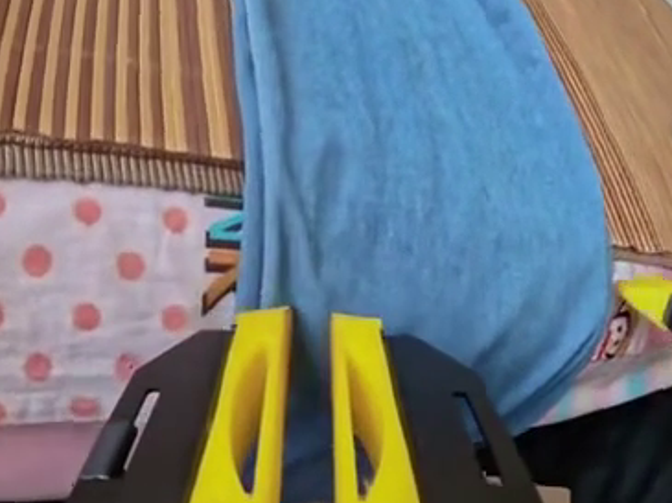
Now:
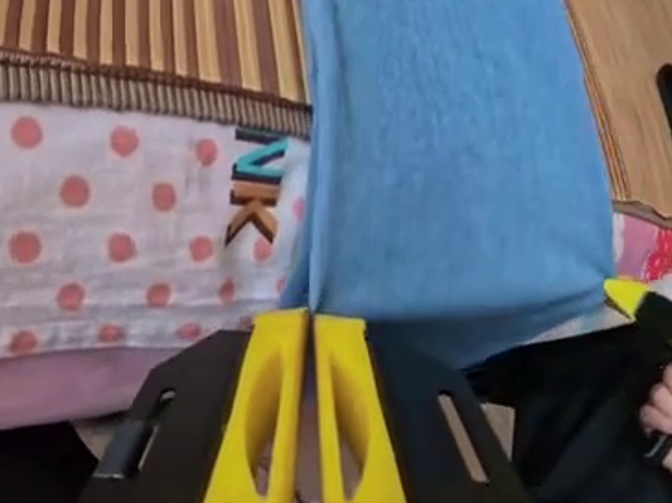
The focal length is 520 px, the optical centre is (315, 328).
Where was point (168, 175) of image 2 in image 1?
[135, 244]
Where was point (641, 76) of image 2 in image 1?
[659, 127]
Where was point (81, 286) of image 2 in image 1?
[48, 356]
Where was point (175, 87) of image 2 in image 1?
[139, 158]
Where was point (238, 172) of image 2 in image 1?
[211, 239]
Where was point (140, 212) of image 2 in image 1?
[106, 281]
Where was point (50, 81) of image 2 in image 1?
[14, 156]
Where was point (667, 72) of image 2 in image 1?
out of view
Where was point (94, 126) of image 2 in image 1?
[57, 197]
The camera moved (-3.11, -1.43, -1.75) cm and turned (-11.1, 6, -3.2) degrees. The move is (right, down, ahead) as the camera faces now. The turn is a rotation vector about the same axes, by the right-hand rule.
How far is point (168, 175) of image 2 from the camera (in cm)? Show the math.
Same point in image 1: (135, 244)
Lens distortion: too large to triangulate
Depth by eye ≈ 20.0 cm
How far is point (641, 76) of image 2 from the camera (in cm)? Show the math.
Same point in image 1: (659, 127)
Lens distortion: too large to triangulate
Depth by eye ≈ 66.1 cm
